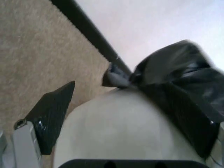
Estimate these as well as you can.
viewer distance to the spot at pixel 208,26	40.2 centimeters
more distant of the bag located at 182,80 / the spot at pixel 78,85	The spot at pixel 78,85
which nearer the spot at pixel 201,121 vs the spot at pixel 141,39	The spot at pixel 201,121
